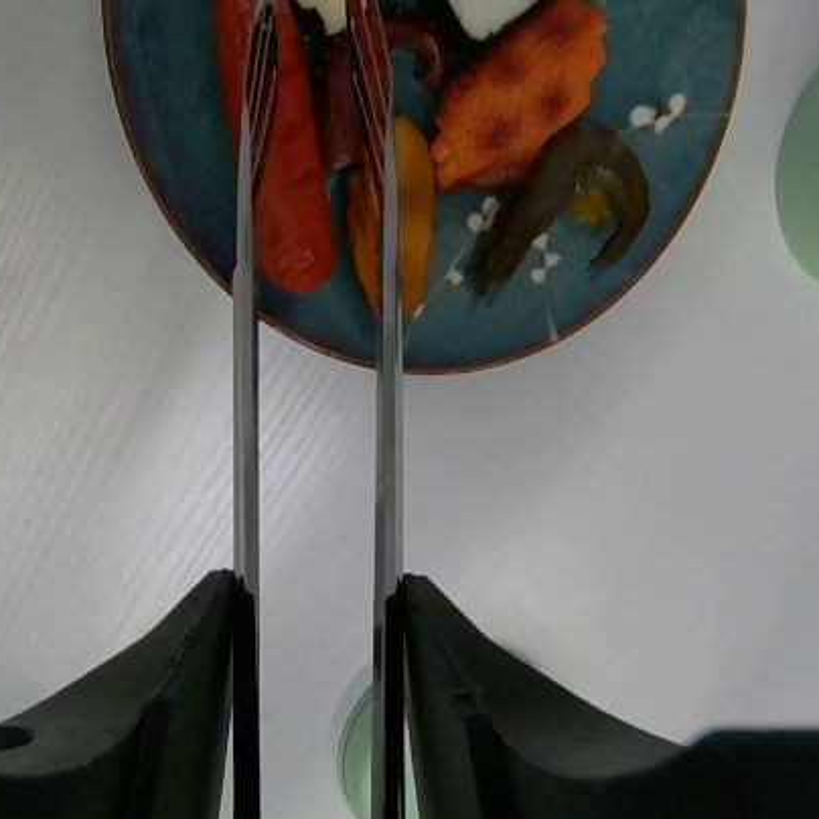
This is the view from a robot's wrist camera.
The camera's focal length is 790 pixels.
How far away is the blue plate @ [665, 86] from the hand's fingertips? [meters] About 0.242 m.
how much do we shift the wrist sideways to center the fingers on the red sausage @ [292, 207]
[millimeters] 12 mm left.
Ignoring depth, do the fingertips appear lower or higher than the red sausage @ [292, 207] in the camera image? Lower.
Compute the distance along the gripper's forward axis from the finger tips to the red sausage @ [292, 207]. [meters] About 0.147 m.
